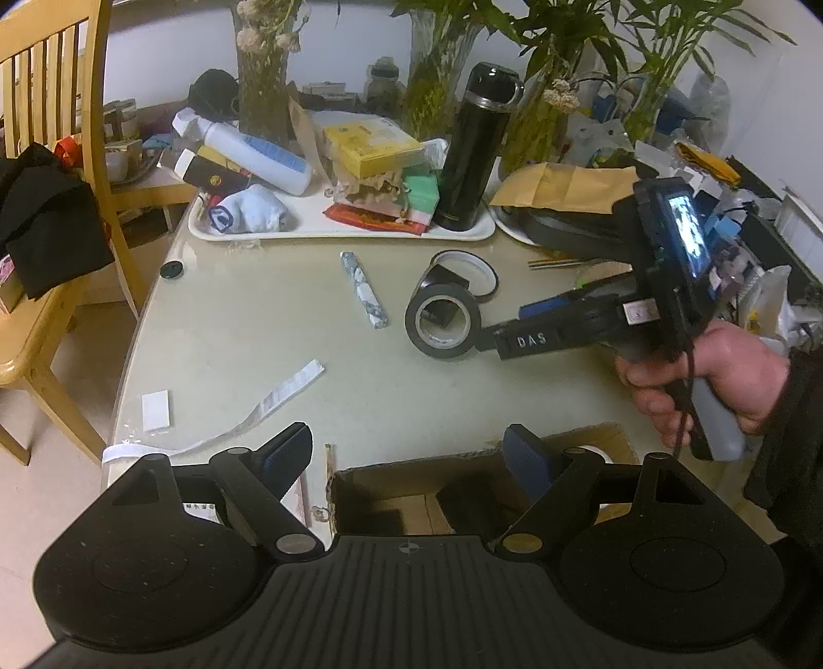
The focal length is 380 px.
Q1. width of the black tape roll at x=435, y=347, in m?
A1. 0.07

